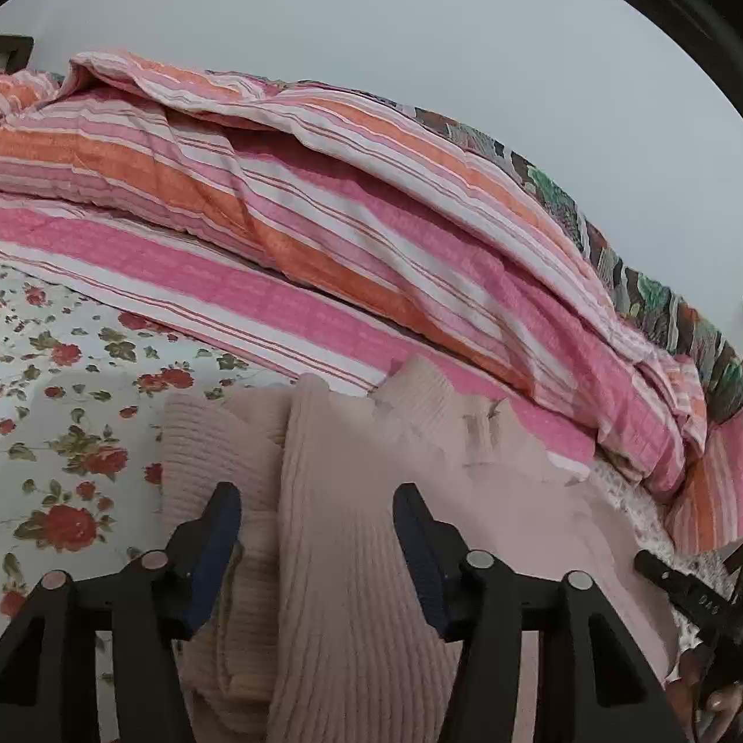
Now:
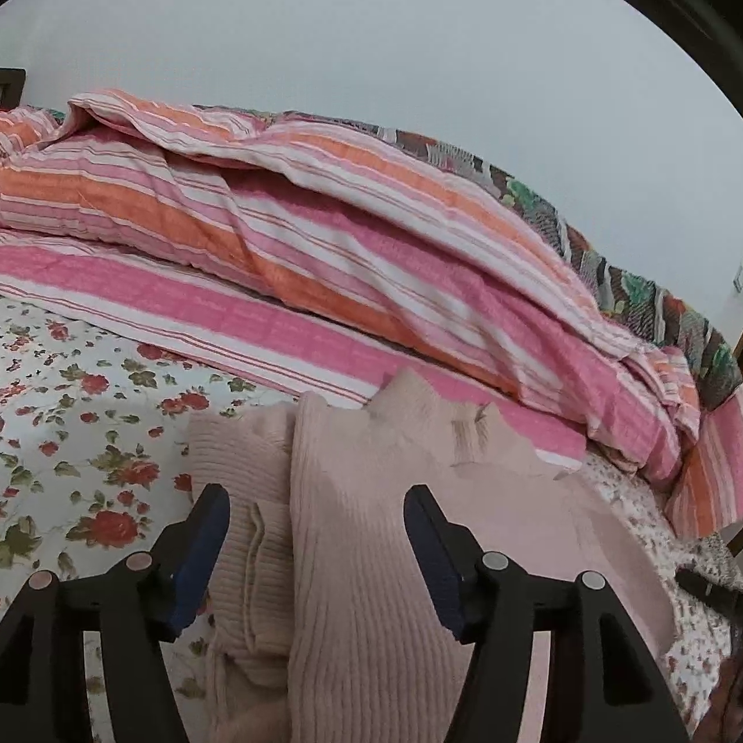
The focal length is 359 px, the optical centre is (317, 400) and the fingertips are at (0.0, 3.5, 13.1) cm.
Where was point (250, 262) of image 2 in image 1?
[251, 229]
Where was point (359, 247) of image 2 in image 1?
[373, 219]
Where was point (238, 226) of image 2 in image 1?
[240, 189]
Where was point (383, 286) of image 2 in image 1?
[396, 263]
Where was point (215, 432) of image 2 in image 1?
[196, 416]
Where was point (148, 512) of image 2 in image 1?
[111, 508]
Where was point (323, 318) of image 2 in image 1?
[327, 294]
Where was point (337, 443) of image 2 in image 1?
[338, 433]
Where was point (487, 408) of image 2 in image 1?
[501, 404]
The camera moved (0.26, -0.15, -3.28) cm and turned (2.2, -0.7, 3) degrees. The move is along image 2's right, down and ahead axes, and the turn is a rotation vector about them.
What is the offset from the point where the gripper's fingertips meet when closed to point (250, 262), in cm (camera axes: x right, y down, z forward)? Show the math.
In image 1: (251, 229)
Lens distortion: too large to triangulate
Depth by eye: about 31.0 cm
Right of the camera: about -6.1 cm
Down from the camera: about -12.8 cm
Offset = (right, down, depth) - fingertips = (-6.1, -12.8, 31.0) - (0.0, 3.5, 13.1) = (-6.1, -16.3, 17.9) cm
Between the fingers? no
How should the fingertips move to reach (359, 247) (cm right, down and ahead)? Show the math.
In image 1: (373, 219)
Lens distortion: too large to triangulate
Depth by eye: about 30.3 cm
Right of the camera: about 3.9 cm
Down from the camera: about -13.9 cm
Offset = (right, down, depth) - fingertips = (3.9, -13.9, 30.3) - (0.0, 3.5, 13.1) = (3.9, -17.4, 17.2) cm
Between the fingers? no
